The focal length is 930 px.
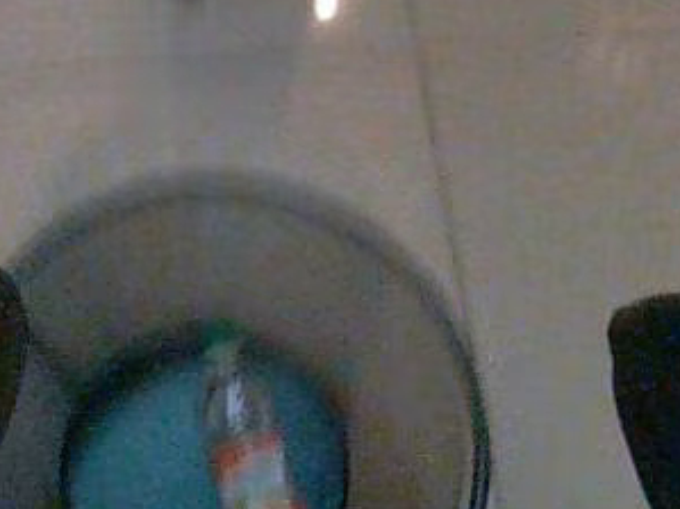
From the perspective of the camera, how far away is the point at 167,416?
631mm

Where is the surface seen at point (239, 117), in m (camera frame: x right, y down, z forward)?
(-0.082, -0.111, 0.745)

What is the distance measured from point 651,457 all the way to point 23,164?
2.235 ft

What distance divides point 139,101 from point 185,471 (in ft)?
0.990

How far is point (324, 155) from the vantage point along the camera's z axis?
74.4 centimetres

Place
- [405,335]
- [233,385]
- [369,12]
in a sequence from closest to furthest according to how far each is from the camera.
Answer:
[405,335] → [233,385] → [369,12]

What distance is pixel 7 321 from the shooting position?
9.5 centimetres

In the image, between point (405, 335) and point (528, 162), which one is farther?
point (528, 162)

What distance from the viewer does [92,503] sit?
0.608 metres

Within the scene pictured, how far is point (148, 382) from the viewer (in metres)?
0.639

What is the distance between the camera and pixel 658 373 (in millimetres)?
97

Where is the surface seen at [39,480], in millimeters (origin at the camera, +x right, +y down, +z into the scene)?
(-191, 144, 573)

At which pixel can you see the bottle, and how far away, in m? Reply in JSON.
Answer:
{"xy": [255, 487], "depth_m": 0.593}

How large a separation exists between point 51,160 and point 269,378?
0.831ft

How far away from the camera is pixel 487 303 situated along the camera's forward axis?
2.353 ft

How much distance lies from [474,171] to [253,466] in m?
0.304

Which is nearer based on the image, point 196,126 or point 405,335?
point 405,335

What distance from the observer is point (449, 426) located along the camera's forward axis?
439 mm
